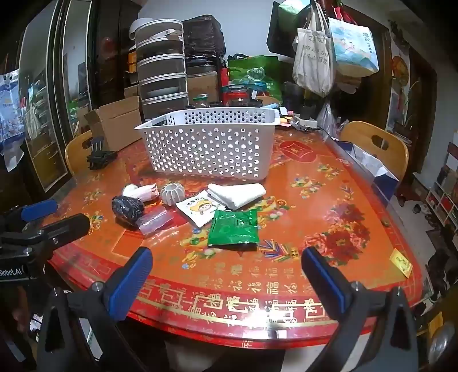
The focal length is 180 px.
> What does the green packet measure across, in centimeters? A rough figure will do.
roughly 7 centimeters
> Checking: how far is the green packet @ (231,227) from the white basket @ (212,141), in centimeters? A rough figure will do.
Best guess: 16 centimeters.
